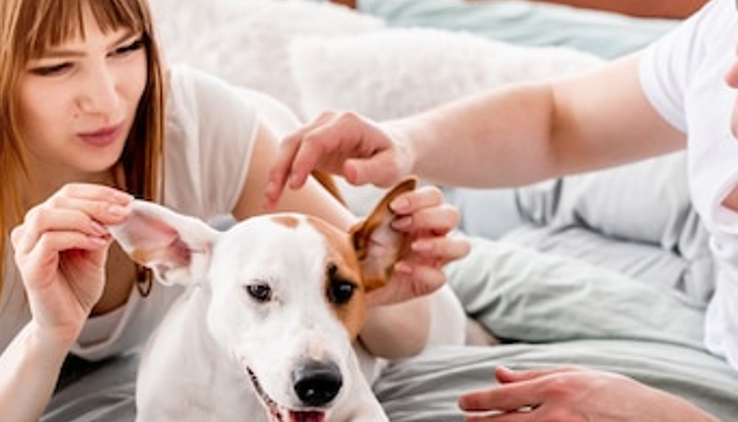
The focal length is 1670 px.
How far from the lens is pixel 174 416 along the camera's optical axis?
1612 millimetres

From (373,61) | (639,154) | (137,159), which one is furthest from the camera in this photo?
(373,61)

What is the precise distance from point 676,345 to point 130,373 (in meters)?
0.69

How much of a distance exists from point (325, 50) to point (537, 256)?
0.70m

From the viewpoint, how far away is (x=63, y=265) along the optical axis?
60.6 inches

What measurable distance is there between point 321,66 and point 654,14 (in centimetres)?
85

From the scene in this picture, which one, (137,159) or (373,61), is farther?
(373,61)

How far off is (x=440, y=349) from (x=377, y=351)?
134mm

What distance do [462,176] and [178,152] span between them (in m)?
0.38

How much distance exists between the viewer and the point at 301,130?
1.72 metres

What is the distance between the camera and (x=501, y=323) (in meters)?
2.17

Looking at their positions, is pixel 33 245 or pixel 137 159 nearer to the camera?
pixel 33 245

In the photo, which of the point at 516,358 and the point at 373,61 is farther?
the point at 373,61

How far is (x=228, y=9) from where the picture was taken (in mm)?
2973

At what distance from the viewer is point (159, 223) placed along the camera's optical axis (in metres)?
1.55

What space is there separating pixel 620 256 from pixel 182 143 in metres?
0.89

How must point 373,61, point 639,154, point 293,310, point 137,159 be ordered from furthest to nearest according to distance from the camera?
point 373,61 → point 639,154 → point 137,159 → point 293,310

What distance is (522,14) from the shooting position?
318 centimetres

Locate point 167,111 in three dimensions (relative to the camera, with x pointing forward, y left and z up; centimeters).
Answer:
(186, 22, 11)

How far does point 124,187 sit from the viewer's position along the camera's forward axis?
5.91 feet

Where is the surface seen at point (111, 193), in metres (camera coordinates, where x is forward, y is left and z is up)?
(1.49, 0.23, 0.02)

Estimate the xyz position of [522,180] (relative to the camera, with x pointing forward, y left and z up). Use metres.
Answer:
(2.13, -0.20, 0.04)

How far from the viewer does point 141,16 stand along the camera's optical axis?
1677 millimetres
